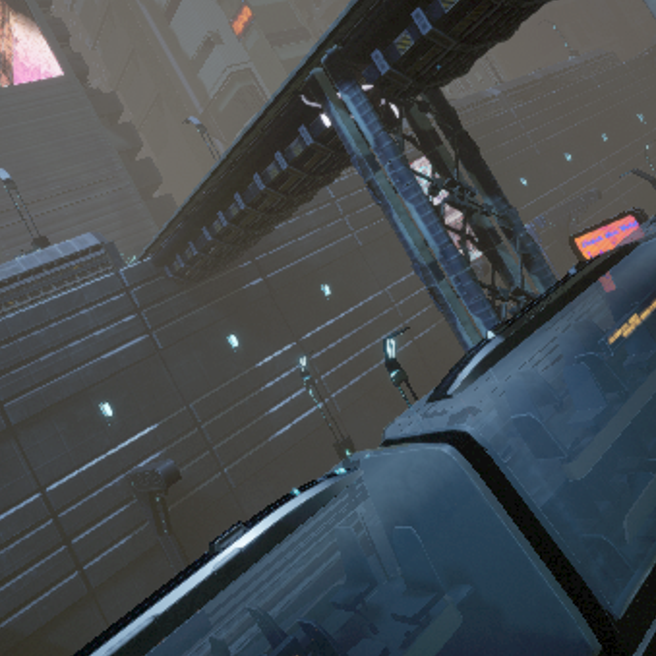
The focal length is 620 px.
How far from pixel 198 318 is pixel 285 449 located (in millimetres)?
6433

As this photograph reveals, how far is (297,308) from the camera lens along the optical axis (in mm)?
28295

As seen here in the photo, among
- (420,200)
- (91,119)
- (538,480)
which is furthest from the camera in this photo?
(91,119)

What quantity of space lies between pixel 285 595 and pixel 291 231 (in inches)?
624

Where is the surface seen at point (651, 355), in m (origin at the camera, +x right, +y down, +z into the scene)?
(5.20, 0.35, 10.99)

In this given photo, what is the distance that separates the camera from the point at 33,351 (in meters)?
21.2

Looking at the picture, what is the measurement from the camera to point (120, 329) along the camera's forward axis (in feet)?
76.2

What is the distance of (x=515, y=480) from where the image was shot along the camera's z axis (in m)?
8.10

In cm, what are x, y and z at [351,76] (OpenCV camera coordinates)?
(50, -593, 1410)

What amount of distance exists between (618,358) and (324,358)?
1650cm

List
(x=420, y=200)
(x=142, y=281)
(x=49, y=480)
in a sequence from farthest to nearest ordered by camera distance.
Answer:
(x=142, y=281), (x=49, y=480), (x=420, y=200)

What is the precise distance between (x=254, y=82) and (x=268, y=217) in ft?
139

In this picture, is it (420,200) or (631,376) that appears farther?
(420,200)

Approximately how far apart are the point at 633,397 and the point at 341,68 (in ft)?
30.1

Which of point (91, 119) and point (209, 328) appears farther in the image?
point (91, 119)

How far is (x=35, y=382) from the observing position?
69.0ft

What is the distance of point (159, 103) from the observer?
65.7 m

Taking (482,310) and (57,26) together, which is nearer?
(482,310)

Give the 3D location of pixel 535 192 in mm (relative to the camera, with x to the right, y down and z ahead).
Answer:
(12996, -8921, 40849)

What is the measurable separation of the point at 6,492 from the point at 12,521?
95cm

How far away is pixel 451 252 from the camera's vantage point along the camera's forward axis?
562 inches

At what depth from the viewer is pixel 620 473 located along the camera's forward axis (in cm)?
1219

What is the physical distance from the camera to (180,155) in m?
66.3
